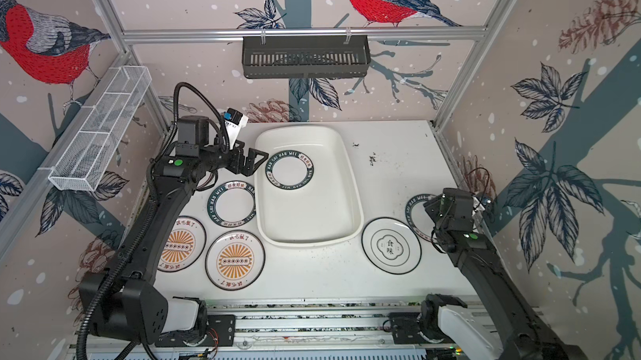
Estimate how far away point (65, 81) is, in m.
0.748
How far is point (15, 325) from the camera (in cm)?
59.7
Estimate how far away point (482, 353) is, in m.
0.496
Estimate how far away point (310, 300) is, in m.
0.814
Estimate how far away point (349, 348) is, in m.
0.726
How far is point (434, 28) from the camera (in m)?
0.938
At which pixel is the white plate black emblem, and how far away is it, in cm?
(392, 245), 88.6 cm
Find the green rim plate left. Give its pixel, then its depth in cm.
(231, 204), 100.9 cm
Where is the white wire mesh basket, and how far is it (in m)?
(88, 154), 0.738 m
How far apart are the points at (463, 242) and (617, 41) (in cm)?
49.5
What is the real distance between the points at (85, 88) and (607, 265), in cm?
133.2
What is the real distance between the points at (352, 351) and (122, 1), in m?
1.203
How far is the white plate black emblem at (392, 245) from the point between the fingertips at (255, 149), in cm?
51.7
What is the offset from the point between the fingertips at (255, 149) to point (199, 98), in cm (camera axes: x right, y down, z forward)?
-11.6, -11.7, -11.8
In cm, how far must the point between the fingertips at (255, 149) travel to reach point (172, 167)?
26.6
